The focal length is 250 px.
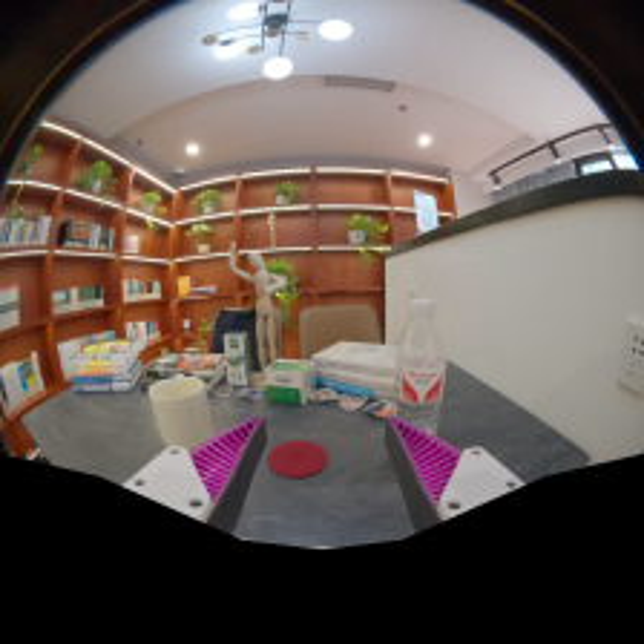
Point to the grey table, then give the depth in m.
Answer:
(346, 495), 0.246 m

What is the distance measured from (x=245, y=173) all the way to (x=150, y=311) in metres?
1.734

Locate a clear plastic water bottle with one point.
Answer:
(421, 366)

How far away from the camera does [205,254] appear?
91.44 inches

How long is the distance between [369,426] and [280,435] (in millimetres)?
154

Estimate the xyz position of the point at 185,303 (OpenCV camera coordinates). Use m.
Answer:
(-1.556, -0.202, 2.542)

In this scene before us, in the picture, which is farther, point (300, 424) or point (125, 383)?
point (125, 383)

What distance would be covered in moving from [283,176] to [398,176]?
3.999ft

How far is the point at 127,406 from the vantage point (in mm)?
415

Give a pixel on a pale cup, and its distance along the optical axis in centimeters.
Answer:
(182, 409), 27.7 centimeters

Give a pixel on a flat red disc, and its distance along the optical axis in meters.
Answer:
(300, 458), 0.322 meters

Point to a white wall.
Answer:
(547, 303)

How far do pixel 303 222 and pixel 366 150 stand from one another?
3.283 ft

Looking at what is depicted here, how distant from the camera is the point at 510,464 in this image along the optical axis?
0.753 ft

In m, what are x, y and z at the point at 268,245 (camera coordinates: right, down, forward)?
(-0.547, -0.762, 2.427)

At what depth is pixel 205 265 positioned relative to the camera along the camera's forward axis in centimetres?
247.5

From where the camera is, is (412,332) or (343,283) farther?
(343,283)

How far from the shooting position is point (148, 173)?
1.586 meters

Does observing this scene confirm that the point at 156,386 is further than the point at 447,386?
No

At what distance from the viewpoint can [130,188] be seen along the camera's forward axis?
4.574 feet

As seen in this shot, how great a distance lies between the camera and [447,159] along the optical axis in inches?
77.50

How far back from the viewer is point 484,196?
2.082 m
